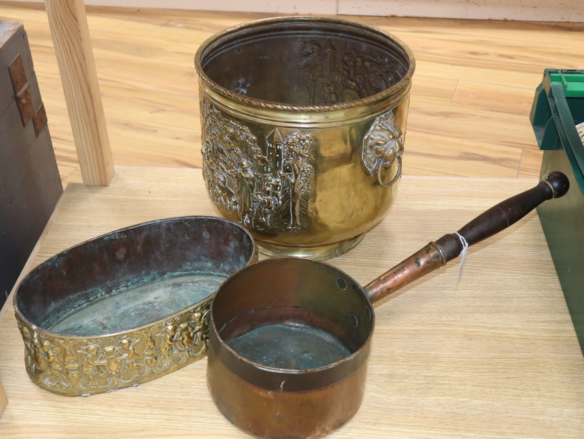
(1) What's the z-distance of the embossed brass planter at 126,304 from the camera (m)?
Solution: 1.250 meters or so.
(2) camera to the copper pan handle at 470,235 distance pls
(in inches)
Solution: Maybe 47.1 inches.
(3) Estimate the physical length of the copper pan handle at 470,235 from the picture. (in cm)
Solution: That's around 27.1 centimeters.
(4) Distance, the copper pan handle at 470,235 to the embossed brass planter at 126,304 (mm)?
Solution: Close to 423 millimeters.
